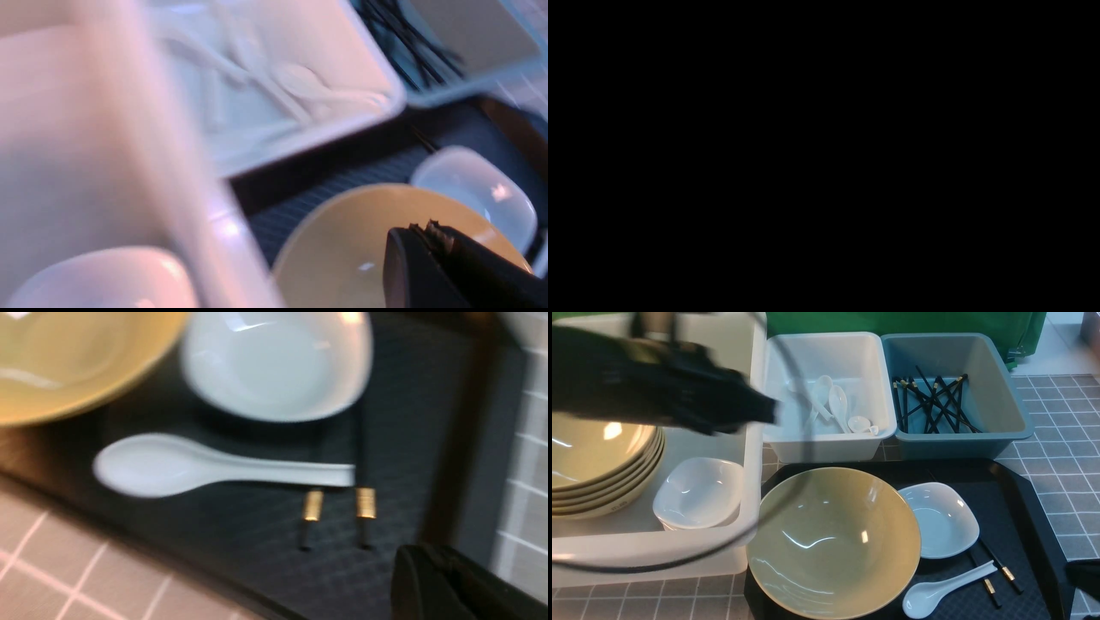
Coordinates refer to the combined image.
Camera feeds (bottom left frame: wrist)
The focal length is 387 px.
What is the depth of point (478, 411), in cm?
26.7
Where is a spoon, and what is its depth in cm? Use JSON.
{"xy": [192, 468], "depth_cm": 26.8}
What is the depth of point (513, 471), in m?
0.270
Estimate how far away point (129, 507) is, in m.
0.261
